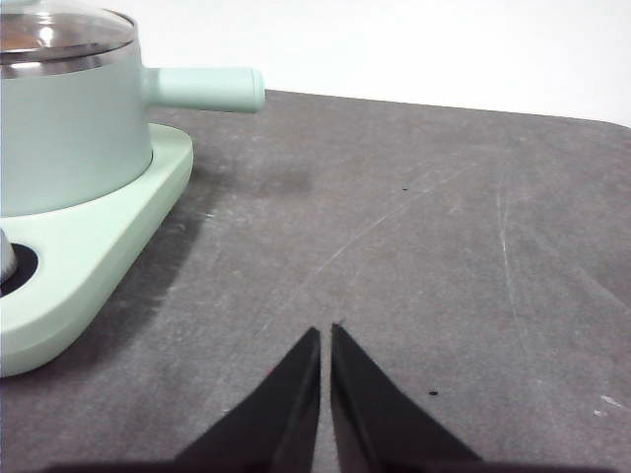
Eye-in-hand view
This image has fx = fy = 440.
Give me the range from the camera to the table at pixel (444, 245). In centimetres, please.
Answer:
I'd say 37.0 centimetres.
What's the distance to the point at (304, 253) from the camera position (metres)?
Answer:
The point at (304, 253) sits about 0.345 metres away.
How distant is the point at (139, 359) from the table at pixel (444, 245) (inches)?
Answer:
approx 9.6 inches
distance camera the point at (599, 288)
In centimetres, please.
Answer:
The depth is 33.9 centimetres.
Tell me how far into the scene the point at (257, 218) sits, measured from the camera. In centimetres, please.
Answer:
Roughly 38.2 centimetres from the viewpoint.
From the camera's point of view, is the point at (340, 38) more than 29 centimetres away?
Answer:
yes
